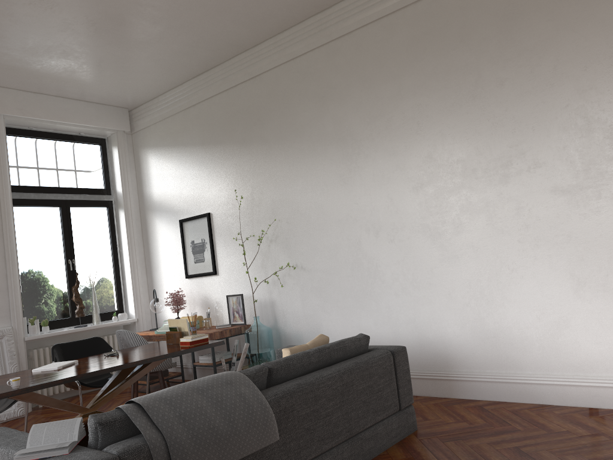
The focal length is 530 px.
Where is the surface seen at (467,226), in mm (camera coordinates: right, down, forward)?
(1421, -132, 4694)

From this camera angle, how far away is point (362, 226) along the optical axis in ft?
17.7

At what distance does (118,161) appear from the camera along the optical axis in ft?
25.7

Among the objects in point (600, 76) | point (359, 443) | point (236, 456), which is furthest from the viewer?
point (600, 76)

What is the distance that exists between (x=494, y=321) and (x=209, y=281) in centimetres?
378

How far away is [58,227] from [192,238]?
1871mm

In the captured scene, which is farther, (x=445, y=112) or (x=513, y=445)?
(x=445, y=112)

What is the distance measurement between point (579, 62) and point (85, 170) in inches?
253

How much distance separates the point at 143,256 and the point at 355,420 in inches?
209

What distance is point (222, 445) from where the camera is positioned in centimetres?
259

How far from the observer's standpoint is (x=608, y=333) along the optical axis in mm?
4012

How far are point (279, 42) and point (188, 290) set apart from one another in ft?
11.3

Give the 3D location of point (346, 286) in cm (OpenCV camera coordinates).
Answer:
(42, 47, 557)

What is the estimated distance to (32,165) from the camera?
23.4 feet

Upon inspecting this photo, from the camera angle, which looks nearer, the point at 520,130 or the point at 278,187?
the point at 520,130

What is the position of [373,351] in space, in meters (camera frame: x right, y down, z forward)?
(0.50, 0.82, 3.97)

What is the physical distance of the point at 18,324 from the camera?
6.45 meters

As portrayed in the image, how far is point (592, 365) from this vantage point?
13.4 ft

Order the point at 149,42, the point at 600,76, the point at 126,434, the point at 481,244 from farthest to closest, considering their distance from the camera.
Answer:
1. the point at 149,42
2. the point at 481,244
3. the point at 600,76
4. the point at 126,434

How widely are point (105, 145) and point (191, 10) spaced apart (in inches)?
133

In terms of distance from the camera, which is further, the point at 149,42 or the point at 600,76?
the point at 149,42

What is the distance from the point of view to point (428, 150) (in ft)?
16.1

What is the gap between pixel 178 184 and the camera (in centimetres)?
733
